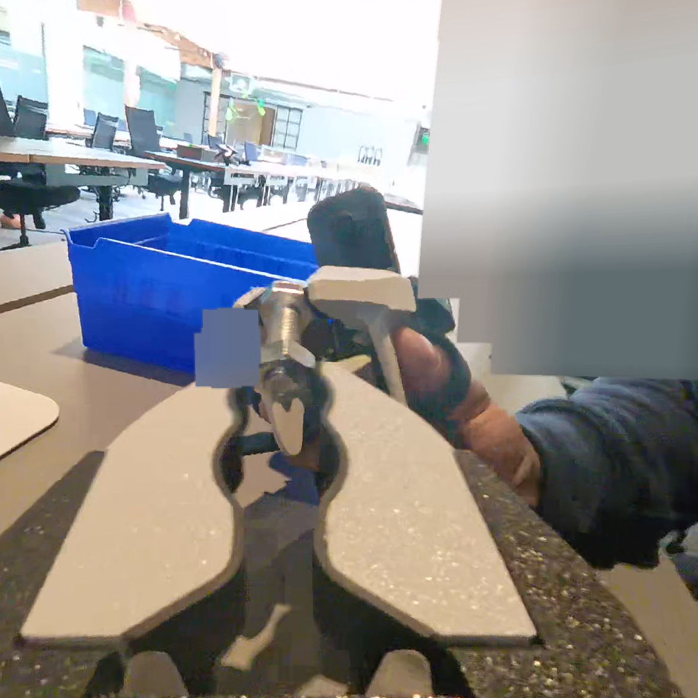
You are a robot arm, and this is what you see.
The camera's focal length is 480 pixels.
Point (434,585) appears at a camera distance of 7 cm.
Measured point to point, point (154,364) and point (223,667) are 30 cm apart.
The straight-line distance between point (603,617) and point (434,585) is 2 cm.
Looking through the camera, point (154,364) is about 42 cm away.
For point (223,667) versus point (603,617), closer to the camera is point (603,617).
Point (564,570) appears at a camera distance of 7 cm.
In camera coordinates, point (439,407) has a depth of 20 cm.
